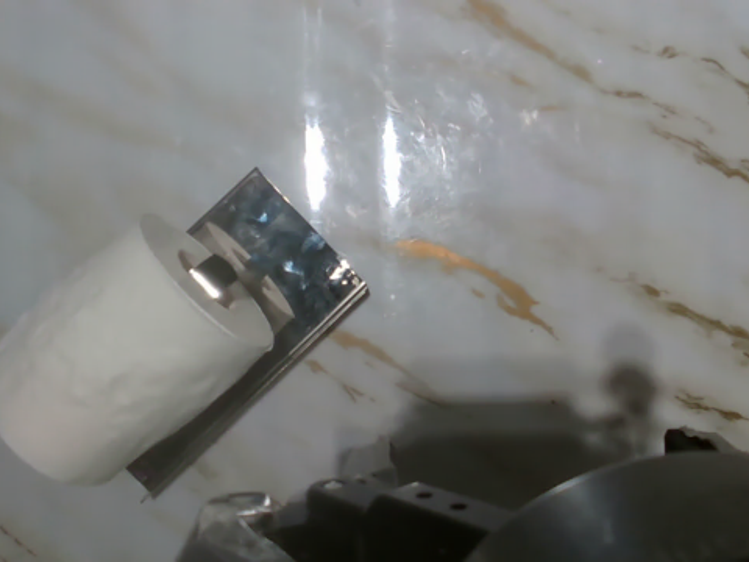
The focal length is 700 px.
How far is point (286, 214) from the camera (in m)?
0.42
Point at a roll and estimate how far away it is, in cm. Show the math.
Location: (127, 350)
Edges: (7, 444), (204, 287)
Span in the image = √((204 − 7)² + (444 − 287)²) = 252 px
True span ≈ 11.1 cm
Depth = focal length × true span / span in the image = 700 × 11.1 / 252 = 30.8 cm
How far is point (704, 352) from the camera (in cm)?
42.8
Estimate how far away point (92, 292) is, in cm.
31.9
